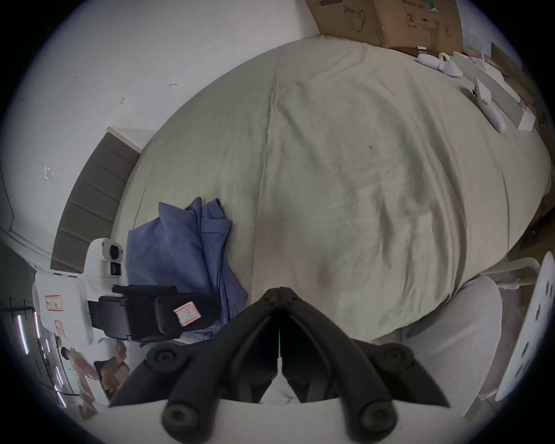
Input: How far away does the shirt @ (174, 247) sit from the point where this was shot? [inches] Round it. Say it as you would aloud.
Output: Seven inches
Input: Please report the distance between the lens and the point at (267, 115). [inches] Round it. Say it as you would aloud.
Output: Ten inches
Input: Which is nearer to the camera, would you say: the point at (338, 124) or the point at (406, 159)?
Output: The point at (406, 159)
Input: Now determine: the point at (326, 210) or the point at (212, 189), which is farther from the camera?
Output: The point at (212, 189)
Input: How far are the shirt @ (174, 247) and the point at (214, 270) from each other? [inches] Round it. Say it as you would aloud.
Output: Three inches
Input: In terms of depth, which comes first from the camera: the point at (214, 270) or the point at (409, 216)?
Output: The point at (409, 216)
